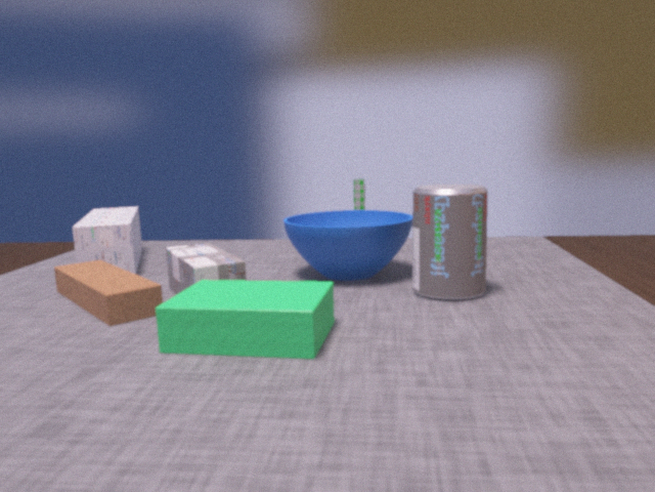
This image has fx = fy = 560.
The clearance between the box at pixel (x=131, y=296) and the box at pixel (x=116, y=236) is 2cm.
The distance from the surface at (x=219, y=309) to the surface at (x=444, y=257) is 23cm.
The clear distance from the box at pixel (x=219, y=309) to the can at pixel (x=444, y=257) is 11cm.
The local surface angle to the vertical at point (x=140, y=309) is 0 degrees.
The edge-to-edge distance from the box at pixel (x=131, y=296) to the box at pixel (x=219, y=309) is 5cm.
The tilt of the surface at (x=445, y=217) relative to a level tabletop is 90 degrees.
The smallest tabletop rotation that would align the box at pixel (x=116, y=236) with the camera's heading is 16 degrees.
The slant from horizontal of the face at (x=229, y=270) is 90 degrees.
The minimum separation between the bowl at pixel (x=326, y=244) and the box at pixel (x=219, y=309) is 11cm.
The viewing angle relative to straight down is 80 degrees.
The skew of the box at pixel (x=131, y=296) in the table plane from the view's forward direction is 40 degrees.
